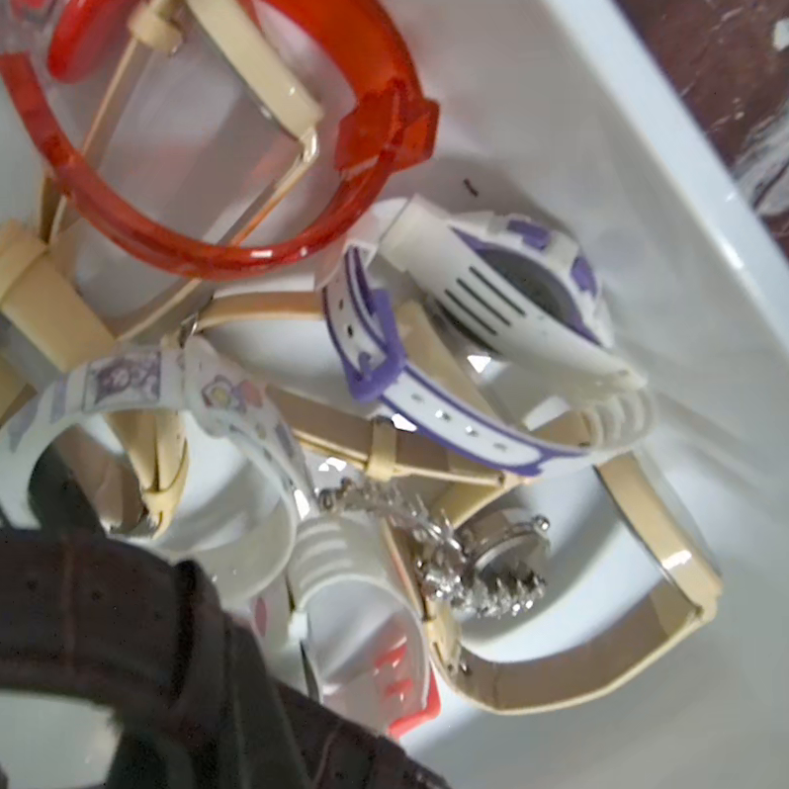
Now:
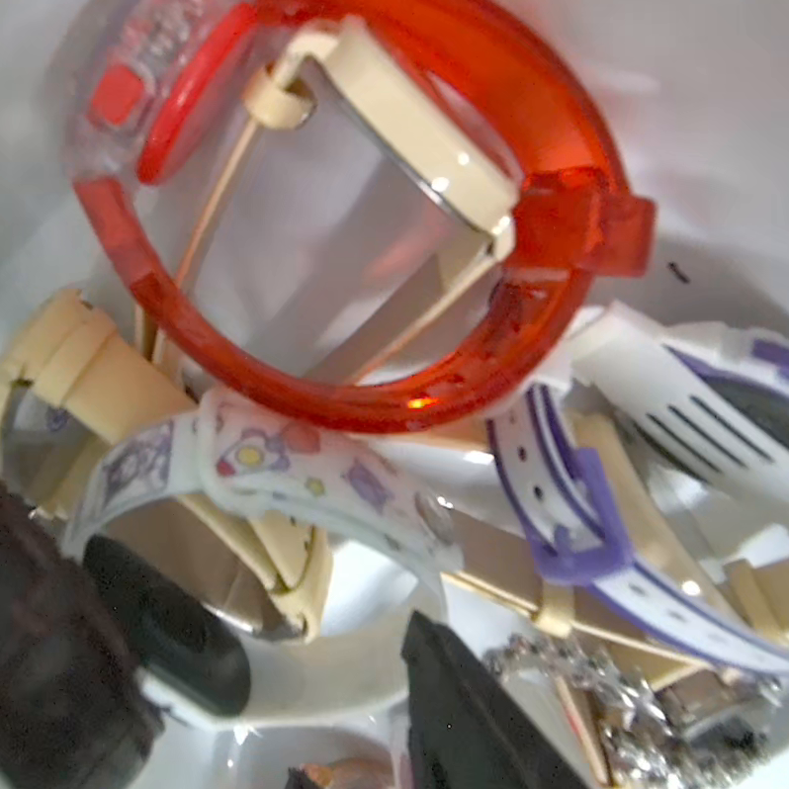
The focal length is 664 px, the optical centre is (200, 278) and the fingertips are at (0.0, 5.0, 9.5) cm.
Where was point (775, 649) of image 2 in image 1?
[517, 436]
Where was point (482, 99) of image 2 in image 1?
[320, 33]
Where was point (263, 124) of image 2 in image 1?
[142, 42]
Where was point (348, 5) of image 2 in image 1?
out of view
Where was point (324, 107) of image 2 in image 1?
[192, 38]
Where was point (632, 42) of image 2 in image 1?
out of view
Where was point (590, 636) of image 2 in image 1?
[406, 477]
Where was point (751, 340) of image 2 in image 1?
[508, 221]
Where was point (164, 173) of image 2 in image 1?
[70, 73]
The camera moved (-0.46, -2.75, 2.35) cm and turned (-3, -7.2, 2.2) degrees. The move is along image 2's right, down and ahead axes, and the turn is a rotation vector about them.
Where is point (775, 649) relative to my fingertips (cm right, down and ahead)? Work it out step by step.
Match in image 1: (517, 436)
Lens distortion: small
With the camera's turn undone = (517, 436) rotated by (3, 7.2, -2.2) degrees = (628, 395)
Parallax in y = 395 - 649 = -254 px
Pixels from centre = 395 - 278 = 117 px
Depth = (focal length · move down - pixels from centre · move ahead) / parallax = (664 · (-2.75) - 117 · 2.35) / (-254) = (-1826 - 274.95) / (-254) = -2100.95 / (-254) = 8.3 cm
Right of the camera ≈ 7.2 cm
Down from the camera ≈ 4.3 cm
Offset = (right, down, depth) - fingertips = (7.2, 4.3, 8.3) - (0.0, 5.0, 9.5) = (7.2, -0.7, -1.2) cm
If I closed now, would that point be between the fingertips? no
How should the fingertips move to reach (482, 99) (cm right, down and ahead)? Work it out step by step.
Match in image 1: (320, 33)
Lens distortion: small
With the camera's turn undone = (320, 33) rotated by (3, 7.2, -2.2) degrees = (401, -22)
Parallax in y = -22 - 99 = -121 px
Pixels from centre = -22 - 278 = -300 px
Depth = (focal length · move down - pixels from centre · move ahead) / parallax = (664 · (-2.75) - (-300) · 2.35) / (-121) = (-1826 - (-705)) / (-121) = -1121 / (-121) = 9.3 cm
Right of the camera ≈ 3.9 cm
Down from the camera ≈ -2.3 cm
Offset = (right, down, depth) - fingertips = (3.9, -2.3, 9.3) - (0.0, 5.0, 9.5) = (3.9, -7.3, -0.2) cm
If I closed now, would that point be between the fingertips? no
